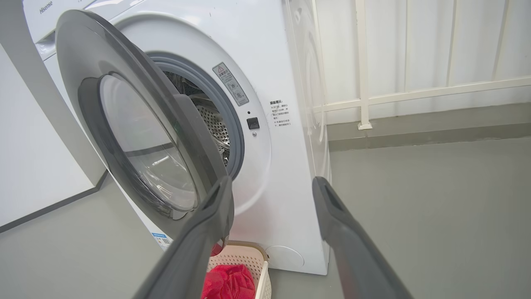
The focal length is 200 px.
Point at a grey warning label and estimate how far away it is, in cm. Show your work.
Location: (222, 71)
Edges: (217, 65), (245, 103)
Span in pixels = √((245 − 217)² + (103 − 65)²) = 47 px
Real span ≈ 7.9 cm
Depth = focal length × real span / span in pixels = 200 × 7.9 / 47 = 33.6 cm
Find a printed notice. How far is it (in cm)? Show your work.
Location: (279, 107)
Edges: (278, 100), (282, 126)
Span in pixels = √((282 − 278)² + (126 − 100)²) = 26 px
Real span ≈ 4.4 cm
Depth = focal length × real span / span in pixels = 200 × 4.4 / 26 = 33.8 cm
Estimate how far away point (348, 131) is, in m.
1.000
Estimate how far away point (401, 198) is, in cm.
67.0
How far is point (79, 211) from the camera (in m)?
1.185
